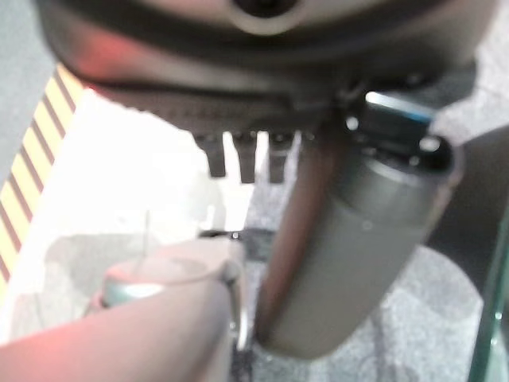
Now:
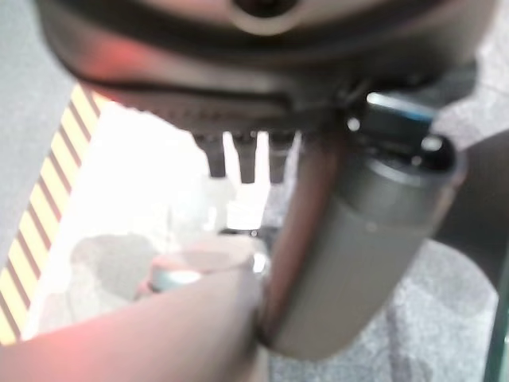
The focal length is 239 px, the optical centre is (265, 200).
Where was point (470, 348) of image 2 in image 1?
[457, 354]
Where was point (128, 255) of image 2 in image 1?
[102, 258]
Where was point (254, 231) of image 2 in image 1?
[235, 234]
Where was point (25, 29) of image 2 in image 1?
[0, 20]
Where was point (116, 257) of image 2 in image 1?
[90, 259]
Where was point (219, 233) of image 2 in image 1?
[200, 236]
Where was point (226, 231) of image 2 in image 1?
[207, 234]
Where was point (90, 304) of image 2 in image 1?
[62, 308]
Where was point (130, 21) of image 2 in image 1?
on the gripper
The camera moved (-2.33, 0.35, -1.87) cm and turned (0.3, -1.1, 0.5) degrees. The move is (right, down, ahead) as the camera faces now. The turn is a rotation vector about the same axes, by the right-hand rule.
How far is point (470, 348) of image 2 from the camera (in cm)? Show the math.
Same point in image 1: (457, 354)
Lens distortion: small
Without the rotation = (457, 354) rotated by (-0.3, 1.1, -0.5) degrees = (467, 357)
Parallax in y = 357 - 348 = 9 px, too small to triangulate
Depth ≈ 51.0 cm
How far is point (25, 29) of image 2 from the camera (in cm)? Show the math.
Same point in image 1: (0, 20)
Lens distortion: too large to triangulate
Depth ≈ 49.0 cm
